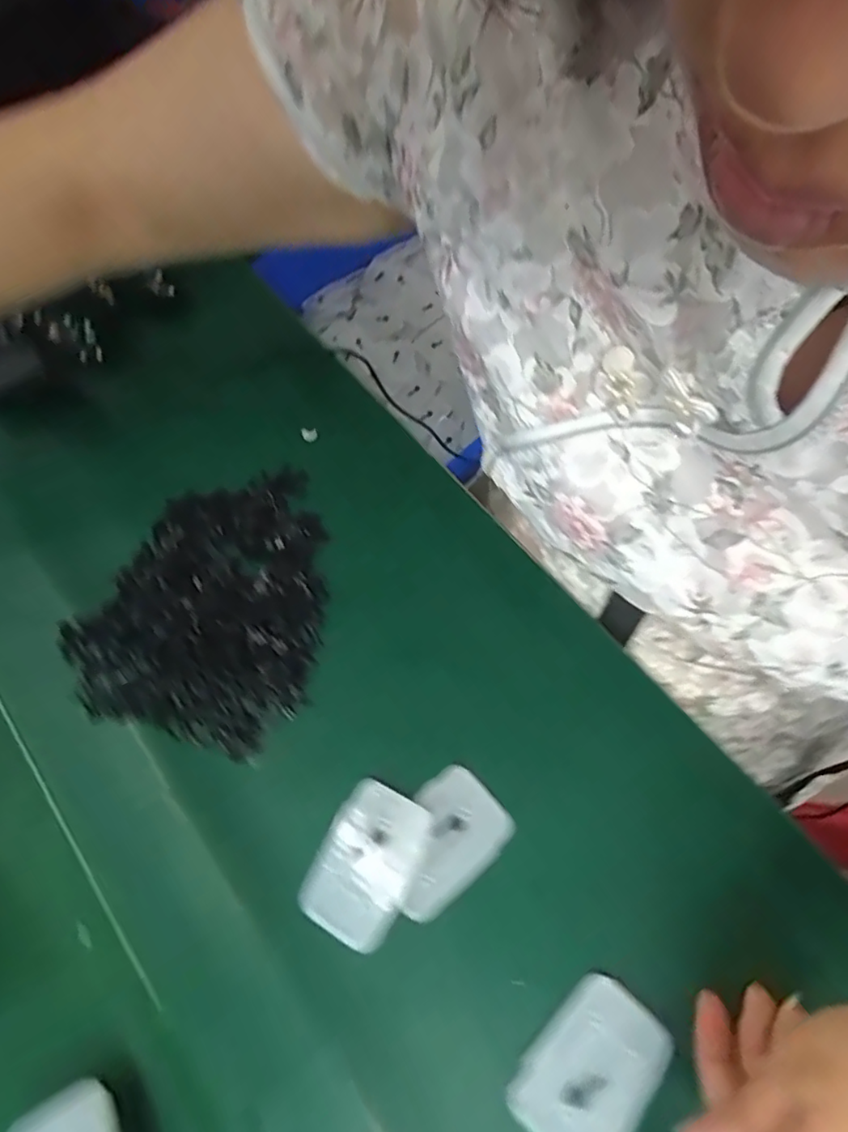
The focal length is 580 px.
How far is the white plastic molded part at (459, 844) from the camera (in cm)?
30.0
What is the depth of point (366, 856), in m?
0.290
